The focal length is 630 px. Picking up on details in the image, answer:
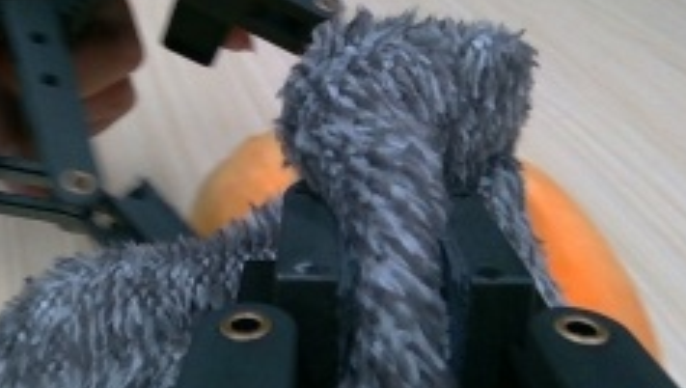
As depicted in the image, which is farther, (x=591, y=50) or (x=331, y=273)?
(x=591, y=50)

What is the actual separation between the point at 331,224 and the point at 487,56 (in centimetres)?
3.4

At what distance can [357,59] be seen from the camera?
0.091 meters

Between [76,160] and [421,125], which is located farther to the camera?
[76,160]

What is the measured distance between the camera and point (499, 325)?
0.073m

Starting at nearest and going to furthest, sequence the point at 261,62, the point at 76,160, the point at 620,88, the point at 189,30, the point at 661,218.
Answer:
1. the point at 76,160
2. the point at 189,30
3. the point at 661,218
4. the point at 261,62
5. the point at 620,88

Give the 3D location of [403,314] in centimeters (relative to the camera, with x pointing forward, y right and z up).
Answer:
(7.5, 0.7, -1.4)

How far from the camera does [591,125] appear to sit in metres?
0.381

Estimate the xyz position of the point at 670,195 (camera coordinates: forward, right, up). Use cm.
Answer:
(34.2, 17.3, -0.1)

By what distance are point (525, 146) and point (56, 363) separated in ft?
1.020

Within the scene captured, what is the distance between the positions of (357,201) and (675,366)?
0.234 meters

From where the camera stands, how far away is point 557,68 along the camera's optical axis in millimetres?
424

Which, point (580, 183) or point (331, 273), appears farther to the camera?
point (580, 183)

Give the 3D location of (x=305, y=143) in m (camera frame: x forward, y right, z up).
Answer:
(0.088, -0.005, 0.007)

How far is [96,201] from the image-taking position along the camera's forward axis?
0.419 ft

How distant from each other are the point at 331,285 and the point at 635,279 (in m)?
0.261

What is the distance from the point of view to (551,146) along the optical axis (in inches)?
14.14

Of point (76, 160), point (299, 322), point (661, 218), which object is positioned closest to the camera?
point (299, 322)

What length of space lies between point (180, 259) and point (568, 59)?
39.7 centimetres

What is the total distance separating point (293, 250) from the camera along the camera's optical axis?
0.254 feet

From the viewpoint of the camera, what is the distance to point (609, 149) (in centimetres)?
36.5

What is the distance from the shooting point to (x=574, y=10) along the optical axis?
1.623 ft
